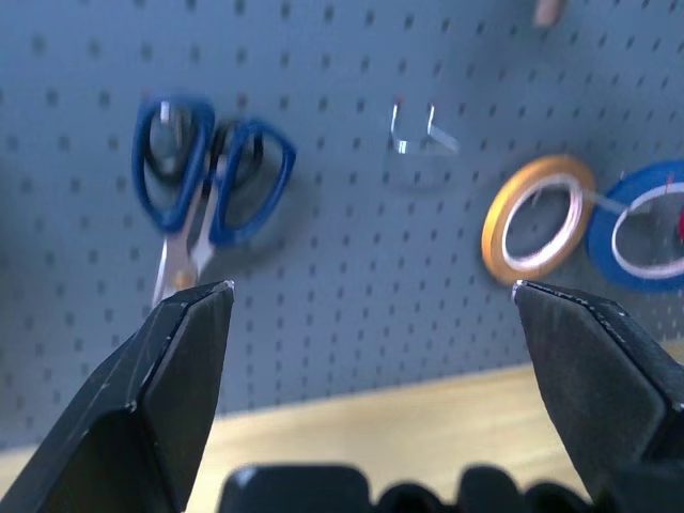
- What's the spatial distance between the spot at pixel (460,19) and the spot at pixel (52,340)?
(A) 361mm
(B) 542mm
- (A)
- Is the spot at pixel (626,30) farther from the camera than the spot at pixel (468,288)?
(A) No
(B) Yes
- (A)
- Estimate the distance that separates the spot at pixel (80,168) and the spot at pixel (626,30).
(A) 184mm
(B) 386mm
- (B)
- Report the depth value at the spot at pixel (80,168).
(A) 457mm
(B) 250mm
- (B)
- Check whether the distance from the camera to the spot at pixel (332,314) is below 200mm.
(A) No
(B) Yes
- (A)
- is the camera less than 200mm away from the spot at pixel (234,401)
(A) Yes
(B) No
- (B)
